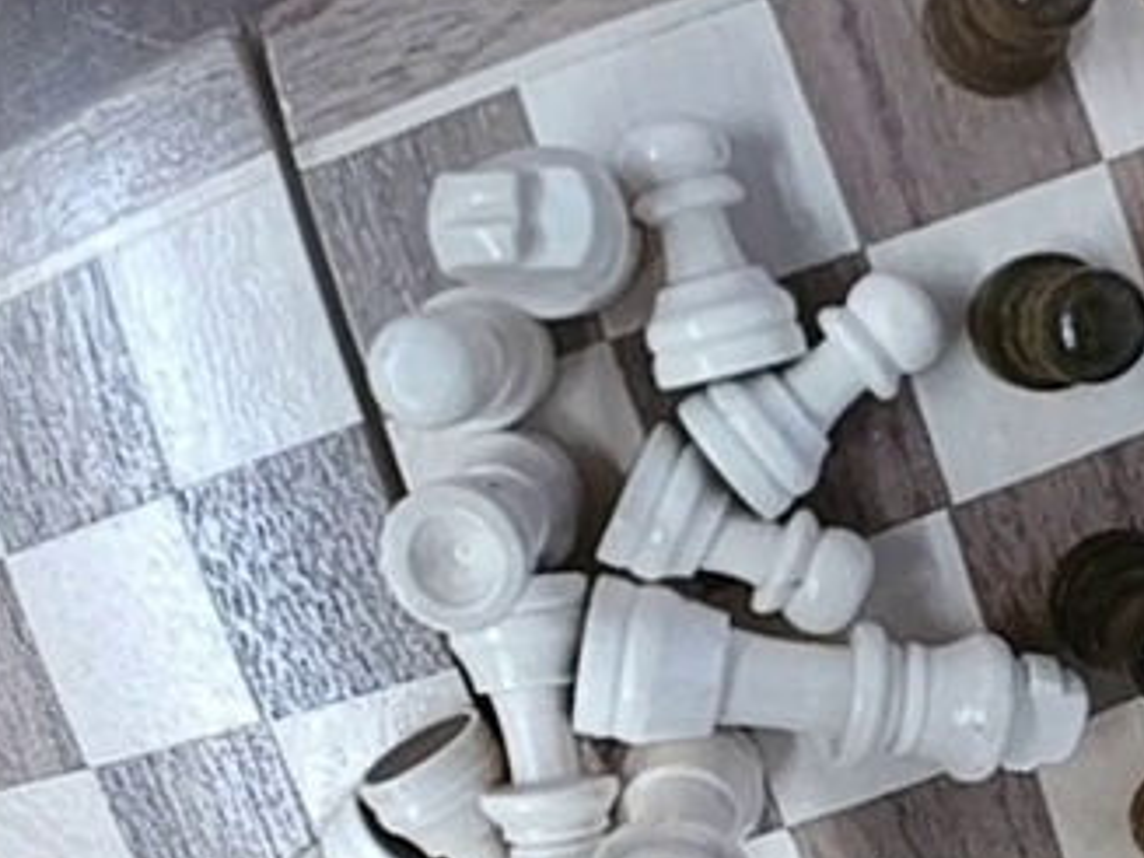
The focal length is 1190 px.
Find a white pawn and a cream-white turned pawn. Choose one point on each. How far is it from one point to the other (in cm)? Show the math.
White pawn: pixel (764, 425), depth ≈ 11.6 cm
Cream-white turned pawn: pixel (725, 320), depth ≈ 11.6 cm
Offset across the image ≈ 1.1 cm
Depth offset = 11.6 − 11.6 = 0.0 cm
Total distance = √(offset across the image² + depth offset²) = √(1.1² + 0.0²) = 1.1 cm
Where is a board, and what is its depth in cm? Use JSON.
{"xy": [12, 520], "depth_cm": 13.6}
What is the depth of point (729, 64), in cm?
13.0
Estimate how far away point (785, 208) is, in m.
0.13
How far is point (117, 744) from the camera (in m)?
0.14
